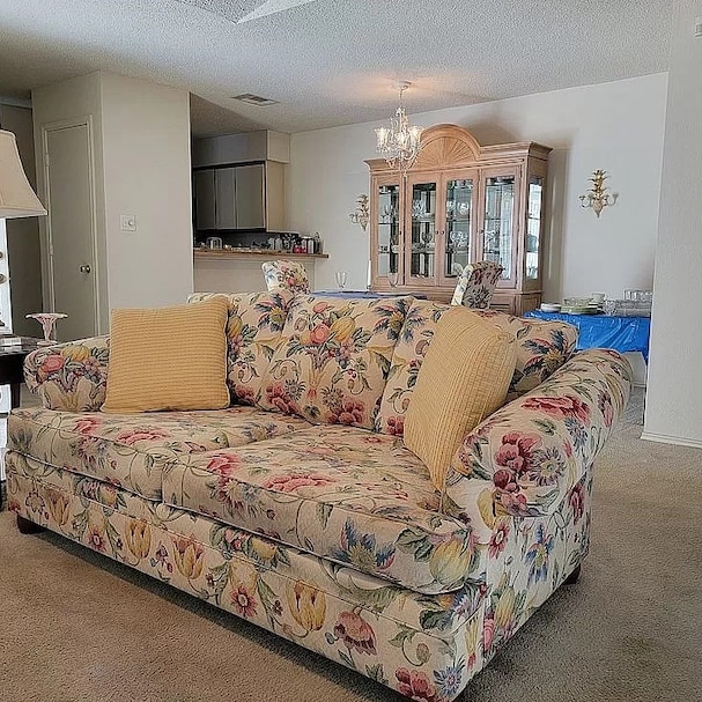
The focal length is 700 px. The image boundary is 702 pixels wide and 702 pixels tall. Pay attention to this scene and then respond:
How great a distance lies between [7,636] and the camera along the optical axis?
1777 millimetres

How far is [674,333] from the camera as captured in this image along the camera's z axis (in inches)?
142

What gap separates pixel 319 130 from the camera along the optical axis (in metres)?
7.15

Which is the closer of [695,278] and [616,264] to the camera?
[695,278]

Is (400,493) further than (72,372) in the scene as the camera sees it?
No

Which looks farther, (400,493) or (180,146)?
(180,146)

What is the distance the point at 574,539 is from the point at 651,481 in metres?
1.27

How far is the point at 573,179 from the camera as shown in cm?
558

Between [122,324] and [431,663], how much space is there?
167 cm

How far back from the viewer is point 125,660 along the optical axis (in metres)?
1.68

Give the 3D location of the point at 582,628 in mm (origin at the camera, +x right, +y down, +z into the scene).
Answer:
(611, 733, 1843)

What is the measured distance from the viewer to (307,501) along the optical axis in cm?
156

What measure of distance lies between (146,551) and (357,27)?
3.31 m

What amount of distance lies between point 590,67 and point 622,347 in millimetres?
2029

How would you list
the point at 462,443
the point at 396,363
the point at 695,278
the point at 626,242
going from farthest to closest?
the point at 626,242 → the point at 695,278 → the point at 396,363 → the point at 462,443

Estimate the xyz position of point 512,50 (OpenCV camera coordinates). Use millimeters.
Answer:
(1040, -1931, 4502)

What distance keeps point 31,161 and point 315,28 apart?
11.0 feet

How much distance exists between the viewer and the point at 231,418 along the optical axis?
2.36 meters

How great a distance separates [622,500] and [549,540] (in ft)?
3.89

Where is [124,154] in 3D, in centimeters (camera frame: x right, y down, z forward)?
(-169, -147, 524)

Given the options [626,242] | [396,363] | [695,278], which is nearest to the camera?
[396,363]

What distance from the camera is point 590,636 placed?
5.92 ft

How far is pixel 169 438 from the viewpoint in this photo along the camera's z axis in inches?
80.6
